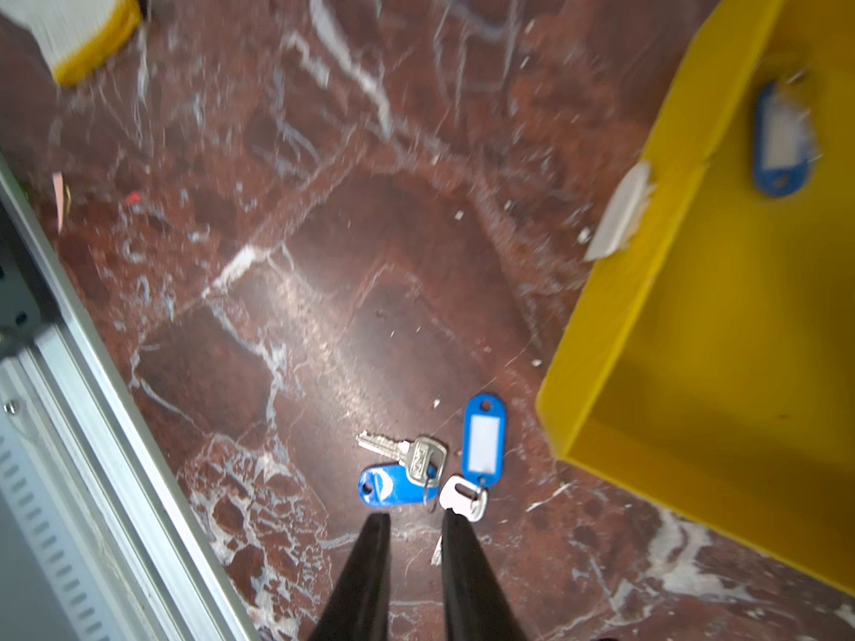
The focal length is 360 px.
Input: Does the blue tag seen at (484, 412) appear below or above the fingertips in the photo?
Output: above
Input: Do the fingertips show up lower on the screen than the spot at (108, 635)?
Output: no
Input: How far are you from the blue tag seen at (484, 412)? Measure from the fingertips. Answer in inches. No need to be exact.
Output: 4
